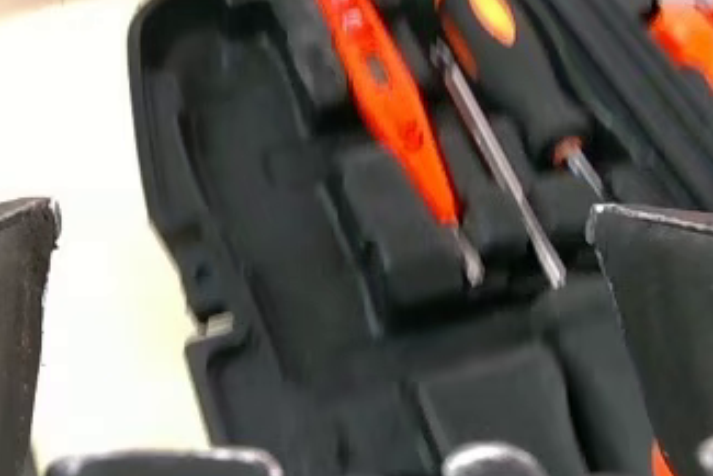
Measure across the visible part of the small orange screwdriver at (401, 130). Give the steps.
True size ≈ 1.5 cm
Endpoints: (379, 142), (426, 118)
Size in the image = sqrt((426 - 379)^2 + (142 - 118)^2) = 53 px
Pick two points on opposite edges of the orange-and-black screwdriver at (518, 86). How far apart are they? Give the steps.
True size ≈ 2.0 cm
Endpoints: (495, 102), (550, 66)
Size in the image = sqrt((550 - 495)^2 + (102 - 66)^2) = 66 px
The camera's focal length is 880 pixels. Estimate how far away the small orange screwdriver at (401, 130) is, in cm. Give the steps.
Distance = focal length * true size / size in the image = 880 * 1.5 / 53 = 24.9 cm
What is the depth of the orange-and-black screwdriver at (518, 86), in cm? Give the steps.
Distance = focal length * true size / size in the image = 880 * 2.0 / 66 = 26.7 cm
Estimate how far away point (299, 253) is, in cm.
24.6
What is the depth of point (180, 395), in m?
0.224
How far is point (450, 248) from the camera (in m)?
0.227
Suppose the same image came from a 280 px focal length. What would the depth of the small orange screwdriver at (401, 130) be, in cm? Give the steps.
Distance = focal length * true size / size in the image = 280 * 1.5 / 53 = 7.9 cm
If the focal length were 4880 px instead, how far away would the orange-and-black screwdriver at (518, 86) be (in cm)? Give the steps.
Distance = focal length * true size / size in the image = 4880 * 2.0 / 66 = 147.9 cm
